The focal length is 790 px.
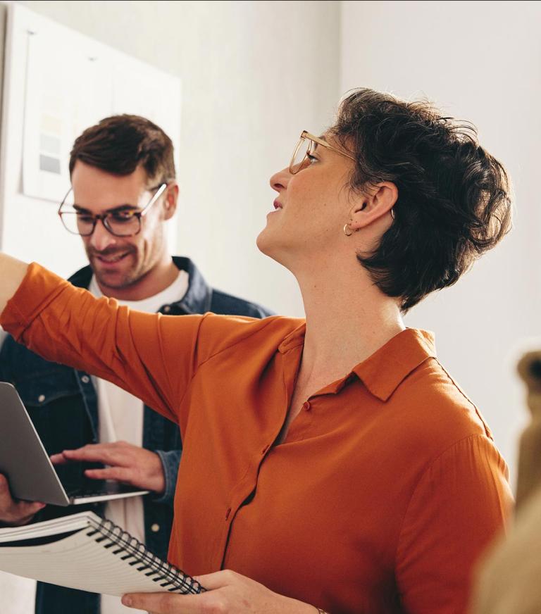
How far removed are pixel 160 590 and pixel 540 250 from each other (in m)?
2.37

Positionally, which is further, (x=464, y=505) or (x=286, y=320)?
(x=286, y=320)

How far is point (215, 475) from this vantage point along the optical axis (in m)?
1.20

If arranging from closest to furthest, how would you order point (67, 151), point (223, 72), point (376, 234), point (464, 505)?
point (464, 505) < point (376, 234) < point (67, 151) < point (223, 72)

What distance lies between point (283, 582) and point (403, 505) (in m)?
0.20

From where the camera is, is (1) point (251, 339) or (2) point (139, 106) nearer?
(1) point (251, 339)

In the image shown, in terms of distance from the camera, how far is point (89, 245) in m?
1.83

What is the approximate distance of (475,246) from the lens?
128 centimetres

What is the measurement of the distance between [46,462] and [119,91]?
1465mm

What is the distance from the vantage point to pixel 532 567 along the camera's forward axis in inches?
10.4

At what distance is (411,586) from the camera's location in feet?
3.37

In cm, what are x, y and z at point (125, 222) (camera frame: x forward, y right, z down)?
(182, -34, -20)

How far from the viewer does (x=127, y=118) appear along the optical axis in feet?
6.14

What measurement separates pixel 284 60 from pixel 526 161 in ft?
3.34

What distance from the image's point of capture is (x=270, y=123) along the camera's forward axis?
3.04 metres

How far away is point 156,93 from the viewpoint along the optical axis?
2.53m

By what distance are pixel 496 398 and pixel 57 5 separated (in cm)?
204

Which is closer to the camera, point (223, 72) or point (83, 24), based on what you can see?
point (83, 24)

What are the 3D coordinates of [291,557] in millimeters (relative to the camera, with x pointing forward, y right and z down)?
(1075, 29, 343)

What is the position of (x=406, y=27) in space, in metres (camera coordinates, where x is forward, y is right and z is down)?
(3.28, 0.57, -1.16)

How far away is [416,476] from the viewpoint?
1048 millimetres

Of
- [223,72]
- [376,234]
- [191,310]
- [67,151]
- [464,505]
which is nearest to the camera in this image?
[464,505]

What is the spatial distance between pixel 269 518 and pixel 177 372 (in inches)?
14.1
